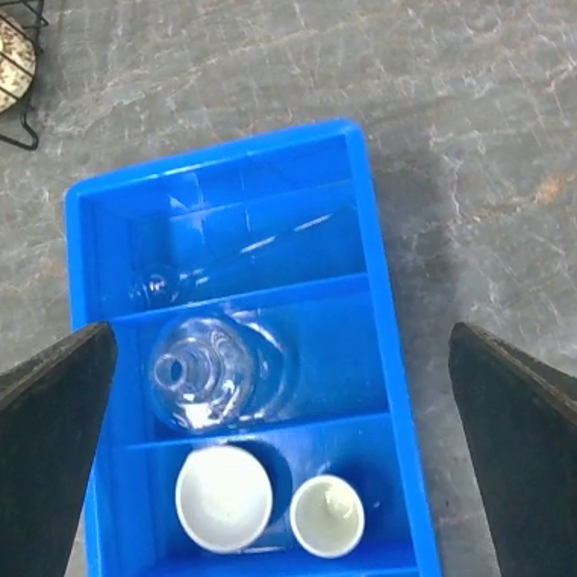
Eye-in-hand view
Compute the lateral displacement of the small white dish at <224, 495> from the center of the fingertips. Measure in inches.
1.5 left
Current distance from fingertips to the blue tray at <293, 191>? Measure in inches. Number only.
11.4
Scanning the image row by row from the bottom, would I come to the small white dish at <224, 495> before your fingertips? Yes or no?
Yes.
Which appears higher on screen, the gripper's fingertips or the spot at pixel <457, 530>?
The gripper's fingertips.
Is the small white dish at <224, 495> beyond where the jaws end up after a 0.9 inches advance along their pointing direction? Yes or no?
Yes.
